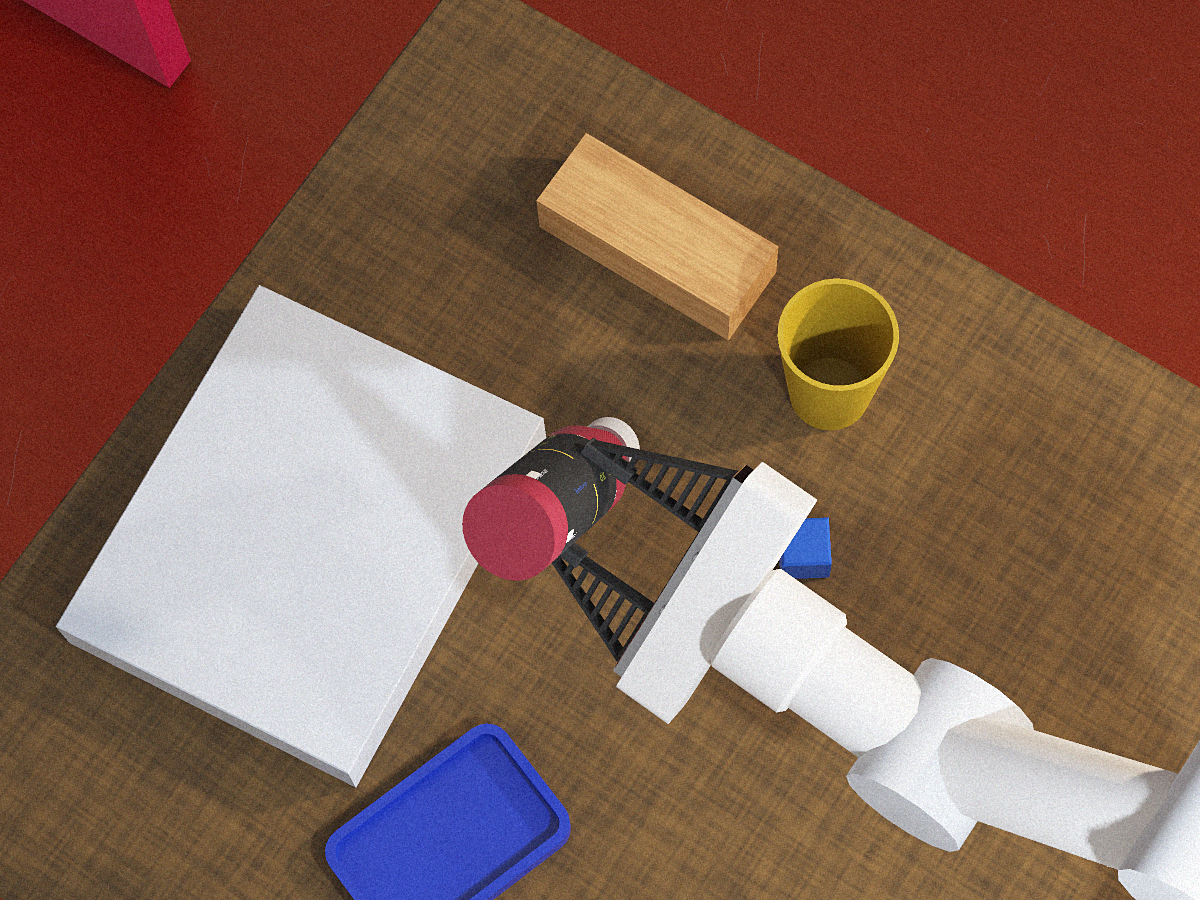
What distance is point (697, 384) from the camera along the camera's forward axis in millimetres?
1477

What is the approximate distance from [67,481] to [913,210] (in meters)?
0.83

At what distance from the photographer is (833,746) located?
1403mm

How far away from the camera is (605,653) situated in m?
1.43

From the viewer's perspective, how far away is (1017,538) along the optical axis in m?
1.44

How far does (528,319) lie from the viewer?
1.49m

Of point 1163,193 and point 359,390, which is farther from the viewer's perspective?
point 1163,193

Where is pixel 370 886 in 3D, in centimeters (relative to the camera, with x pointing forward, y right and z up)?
(138.2, -12.3, -23.4)

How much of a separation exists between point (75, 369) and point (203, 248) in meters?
0.17

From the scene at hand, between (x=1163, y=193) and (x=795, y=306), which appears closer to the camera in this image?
(x=795, y=306)

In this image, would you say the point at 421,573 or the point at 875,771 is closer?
the point at 875,771

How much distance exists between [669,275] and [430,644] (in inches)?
9.79

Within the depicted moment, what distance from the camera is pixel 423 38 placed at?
1.56 m

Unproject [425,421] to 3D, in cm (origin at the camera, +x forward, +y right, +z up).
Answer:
(143.6, -9.7, 1.6)

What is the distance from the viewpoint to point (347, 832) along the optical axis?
1.38m

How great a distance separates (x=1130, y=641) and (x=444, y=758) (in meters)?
0.38

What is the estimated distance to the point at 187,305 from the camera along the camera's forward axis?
95.67 inches
